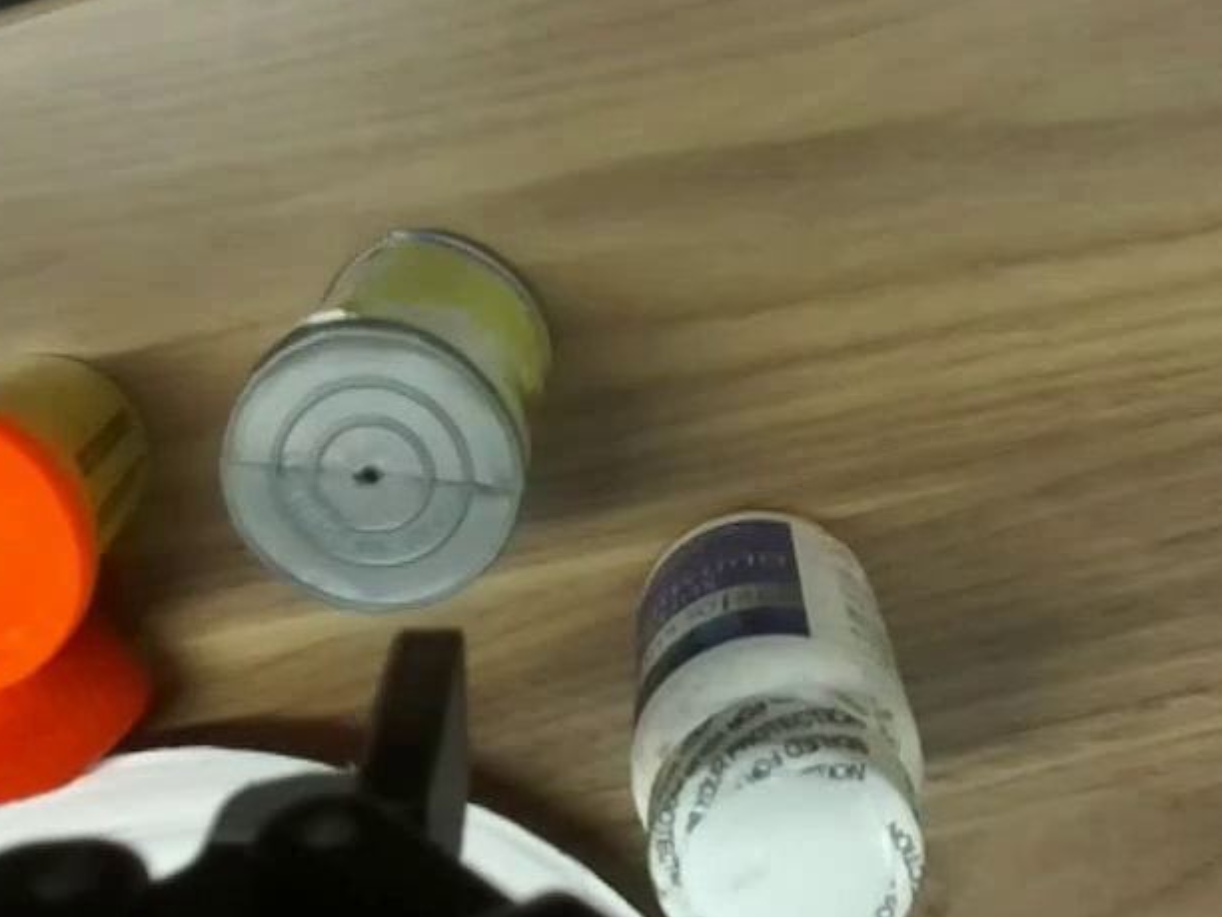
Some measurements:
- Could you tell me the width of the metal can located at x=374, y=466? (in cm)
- About 4.2 cm
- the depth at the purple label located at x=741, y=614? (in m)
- About 0.240 m
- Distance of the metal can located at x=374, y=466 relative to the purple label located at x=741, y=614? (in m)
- About 0.066 m
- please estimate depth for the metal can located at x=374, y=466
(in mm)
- About 215 mm
